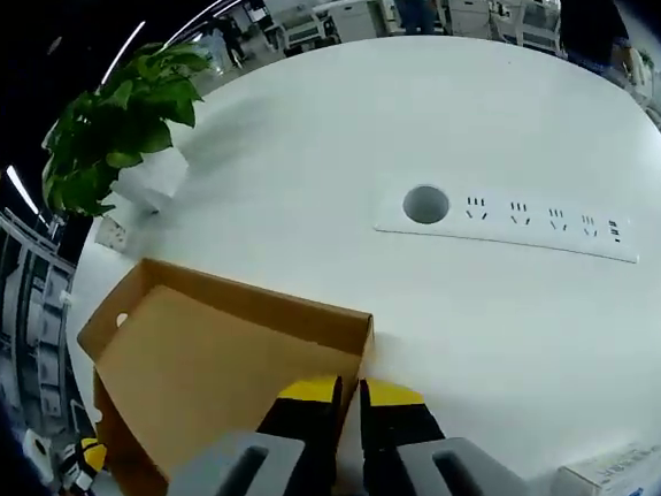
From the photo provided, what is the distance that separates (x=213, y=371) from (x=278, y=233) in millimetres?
148

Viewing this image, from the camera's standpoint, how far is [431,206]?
0.651 feet

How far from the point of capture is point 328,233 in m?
0.223

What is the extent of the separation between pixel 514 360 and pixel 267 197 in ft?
0.959

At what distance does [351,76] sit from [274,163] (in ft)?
0.806

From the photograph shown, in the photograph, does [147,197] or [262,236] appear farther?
[147,197]

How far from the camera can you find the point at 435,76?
30.0 centimetres

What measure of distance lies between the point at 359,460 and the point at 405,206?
0.215 metres

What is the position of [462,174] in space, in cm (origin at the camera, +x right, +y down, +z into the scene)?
(12.6, -7.4, 20.2)

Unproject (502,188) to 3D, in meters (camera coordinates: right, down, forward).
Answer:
(0.160, -0.060, 0.181)

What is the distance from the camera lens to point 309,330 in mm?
162

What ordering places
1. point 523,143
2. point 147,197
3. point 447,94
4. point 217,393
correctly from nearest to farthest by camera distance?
point 217,393 < point 523,143 < point 447,94 < point 147,197

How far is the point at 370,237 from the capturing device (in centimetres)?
20.6

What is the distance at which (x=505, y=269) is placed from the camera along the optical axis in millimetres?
152

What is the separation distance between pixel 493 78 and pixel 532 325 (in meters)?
0.390

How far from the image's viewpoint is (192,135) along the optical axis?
52.8cm

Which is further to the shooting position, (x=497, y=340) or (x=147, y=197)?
(x=147, y=197)

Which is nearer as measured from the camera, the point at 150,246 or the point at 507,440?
the point at 507,440

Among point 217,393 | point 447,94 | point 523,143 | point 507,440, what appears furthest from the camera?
point 447,94

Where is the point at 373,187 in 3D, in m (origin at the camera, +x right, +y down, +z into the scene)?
(0.041, -0.060, 0.230)

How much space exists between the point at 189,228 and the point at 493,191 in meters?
0.385

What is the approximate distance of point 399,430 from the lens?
0.059 metres

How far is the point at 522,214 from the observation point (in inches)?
6.46
